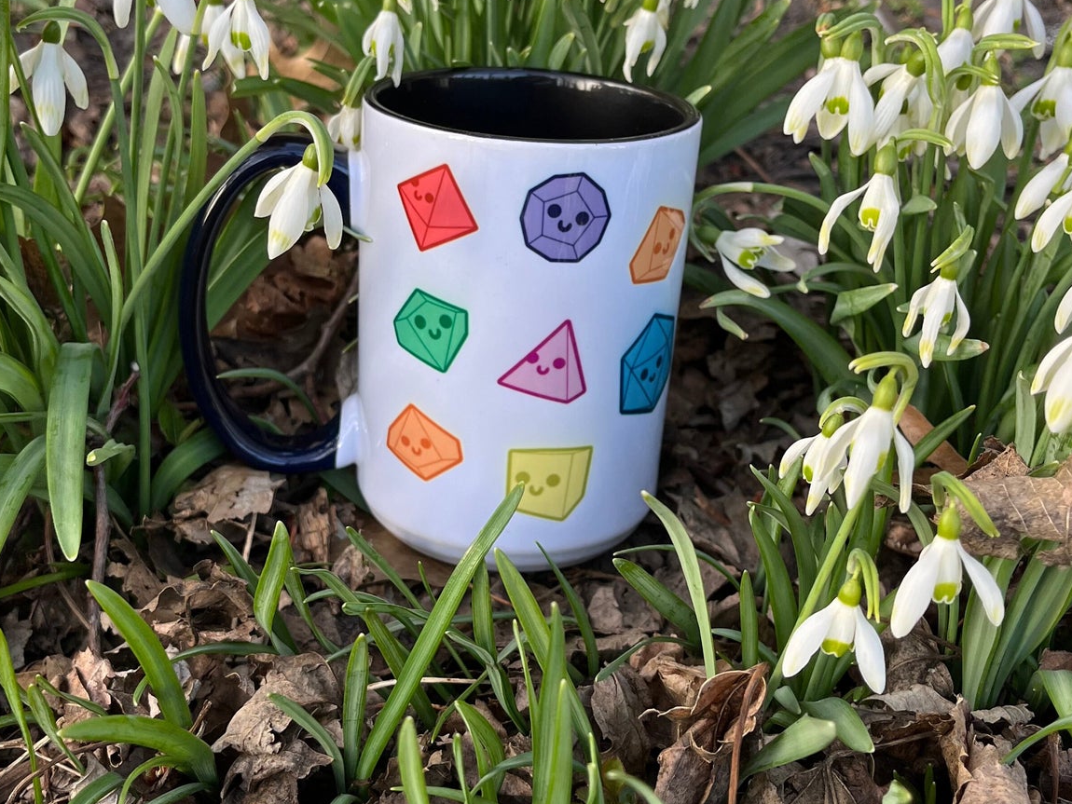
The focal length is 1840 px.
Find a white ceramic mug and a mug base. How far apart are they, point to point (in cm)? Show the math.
White ceramic mug: at (496, 306), depth ~ 45.6 cm
Mug base: at (514, 552), depth ~ 48.1 cm
Gap across the image ~ 6.4 cm
Depth gap = 48.1 - 45.6 = 2.5 cm
Distance = sqrt(gap across the image**2 + depth gap**2) = sqrt(6.4**2 + 2.5**2) = 6.9 cm
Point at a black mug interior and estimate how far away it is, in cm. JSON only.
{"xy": [532, 107], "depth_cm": 49.6}
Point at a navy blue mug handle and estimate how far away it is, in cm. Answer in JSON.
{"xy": [199, 332], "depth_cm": 48.7}
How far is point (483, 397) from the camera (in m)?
0.466
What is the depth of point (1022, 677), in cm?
44.0
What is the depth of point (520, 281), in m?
0.453
